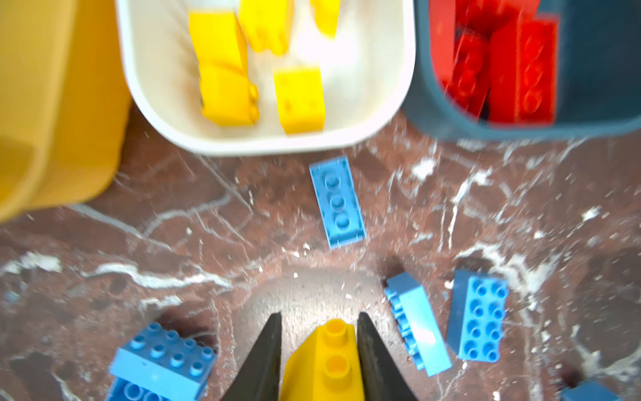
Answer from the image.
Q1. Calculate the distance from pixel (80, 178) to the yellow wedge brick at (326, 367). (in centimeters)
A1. 19.8 cm

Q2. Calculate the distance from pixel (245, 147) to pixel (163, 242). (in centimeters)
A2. 12.9 cm

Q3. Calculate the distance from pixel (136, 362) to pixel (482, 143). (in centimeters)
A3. 32.2 cm

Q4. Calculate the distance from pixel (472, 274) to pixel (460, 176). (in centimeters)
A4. 7.8 cm

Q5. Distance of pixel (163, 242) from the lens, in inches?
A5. 7.6 in

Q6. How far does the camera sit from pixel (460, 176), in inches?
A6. 7.8 in

